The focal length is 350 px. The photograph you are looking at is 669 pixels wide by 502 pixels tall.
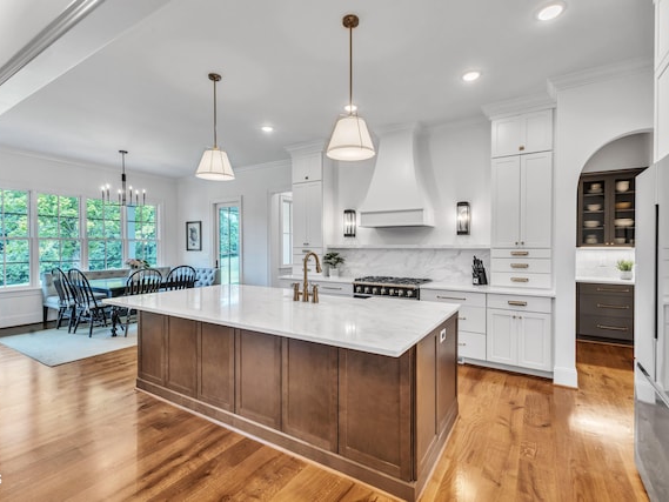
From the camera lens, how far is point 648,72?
287 cm

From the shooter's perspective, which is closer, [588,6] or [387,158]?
[588,6]

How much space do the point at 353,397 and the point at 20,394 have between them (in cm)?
306

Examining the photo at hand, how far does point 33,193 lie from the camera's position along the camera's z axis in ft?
19.1

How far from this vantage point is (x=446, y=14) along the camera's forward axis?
228cm

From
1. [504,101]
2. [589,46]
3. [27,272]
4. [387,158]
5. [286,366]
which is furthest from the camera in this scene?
[27,272]

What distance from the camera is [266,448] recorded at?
88.6 inches

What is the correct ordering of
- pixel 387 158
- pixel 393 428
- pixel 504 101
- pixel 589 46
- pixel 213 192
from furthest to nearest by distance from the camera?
pixel 213 192 > pixel 387 158 > pixel 504 101 > pixel 589 46 > pixel 393 428

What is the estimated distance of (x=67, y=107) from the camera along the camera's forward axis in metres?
3.85

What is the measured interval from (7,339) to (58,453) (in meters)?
3.76

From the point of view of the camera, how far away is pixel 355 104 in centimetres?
373

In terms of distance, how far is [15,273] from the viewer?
225 inches

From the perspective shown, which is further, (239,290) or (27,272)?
(27,272)

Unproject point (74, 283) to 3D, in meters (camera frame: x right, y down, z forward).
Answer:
(-3.71, 0.47, 5.12)

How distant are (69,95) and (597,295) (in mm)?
6413

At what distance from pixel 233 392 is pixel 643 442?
2398 millimetres

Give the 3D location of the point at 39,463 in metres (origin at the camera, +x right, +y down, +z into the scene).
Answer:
(-1.74, 1.25, 2.12)

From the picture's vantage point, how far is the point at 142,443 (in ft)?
7.58

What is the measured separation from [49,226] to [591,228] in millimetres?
8356

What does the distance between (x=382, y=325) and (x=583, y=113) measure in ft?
9.16

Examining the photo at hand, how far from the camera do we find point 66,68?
2.23 metres

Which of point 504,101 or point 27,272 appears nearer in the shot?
point 504,101

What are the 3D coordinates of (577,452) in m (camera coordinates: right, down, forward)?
(1.52, 1.26, 2.19)
